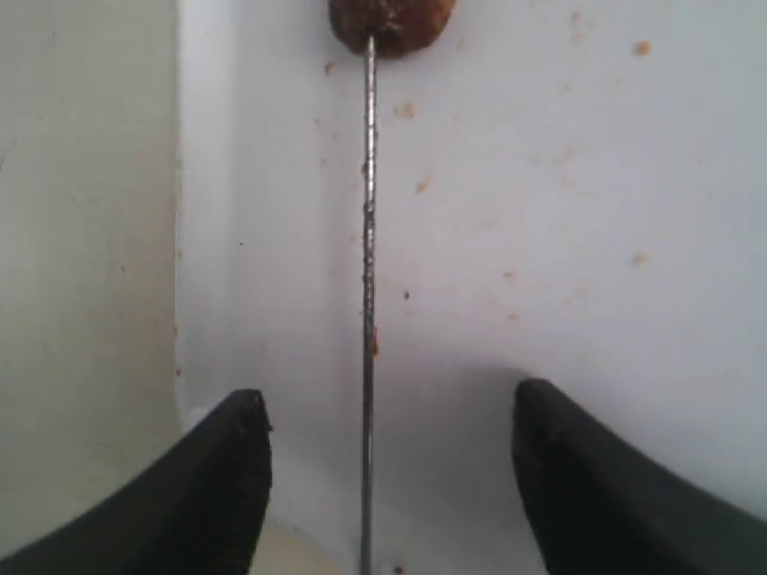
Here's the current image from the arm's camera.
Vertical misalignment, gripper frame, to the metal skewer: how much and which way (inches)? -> 2.8 in up
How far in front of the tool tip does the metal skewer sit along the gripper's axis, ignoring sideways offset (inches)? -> about 1.8 in
